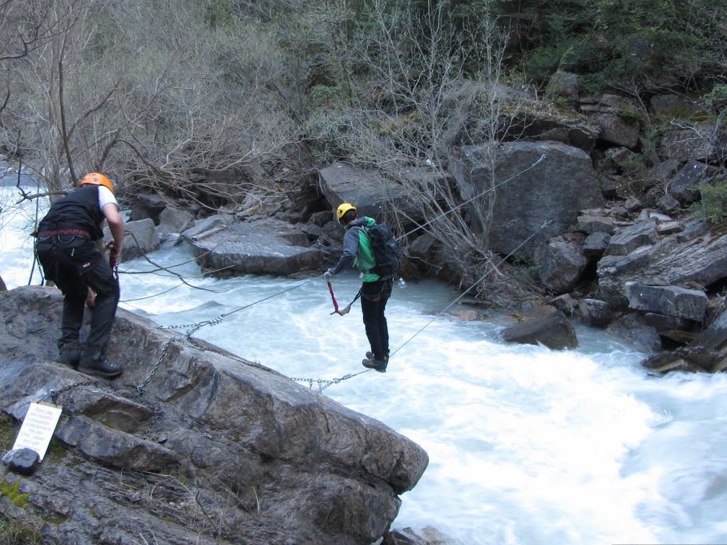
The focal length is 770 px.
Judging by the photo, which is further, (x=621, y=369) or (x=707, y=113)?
(x=707, y=113)

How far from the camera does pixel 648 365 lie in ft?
33.7

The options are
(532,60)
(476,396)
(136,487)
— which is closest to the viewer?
(136,487)

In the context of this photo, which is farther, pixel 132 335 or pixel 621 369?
pixel 621 369

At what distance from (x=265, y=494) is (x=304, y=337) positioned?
6231 mm

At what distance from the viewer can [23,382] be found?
506 centimetres

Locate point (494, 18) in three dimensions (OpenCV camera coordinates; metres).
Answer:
(2.92, -5.69, 16.86)

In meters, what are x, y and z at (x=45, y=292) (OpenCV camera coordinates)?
(-2.42, 0.15, 5.83)

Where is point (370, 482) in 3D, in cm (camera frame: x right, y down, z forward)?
(5, 153, 569)

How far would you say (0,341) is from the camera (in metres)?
5.50

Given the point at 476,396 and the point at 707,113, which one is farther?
the point at 707,113

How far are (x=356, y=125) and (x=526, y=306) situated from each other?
5.10 metres

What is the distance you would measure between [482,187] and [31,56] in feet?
24.5

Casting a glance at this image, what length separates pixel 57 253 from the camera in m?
4.97

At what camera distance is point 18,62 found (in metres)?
11.5

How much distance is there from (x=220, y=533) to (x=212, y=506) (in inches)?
6.5

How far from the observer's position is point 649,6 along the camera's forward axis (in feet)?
48.5

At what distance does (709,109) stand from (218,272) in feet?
31.2

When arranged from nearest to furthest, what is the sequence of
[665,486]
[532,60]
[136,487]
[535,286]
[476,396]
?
[136,487]
[665,486]
[476,396]
[535,286]
[532,60]

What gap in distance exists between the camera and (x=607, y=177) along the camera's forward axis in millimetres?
14090

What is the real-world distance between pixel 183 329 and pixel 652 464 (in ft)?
19.1

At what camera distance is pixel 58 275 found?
5072 mm

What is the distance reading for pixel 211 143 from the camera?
1407cm
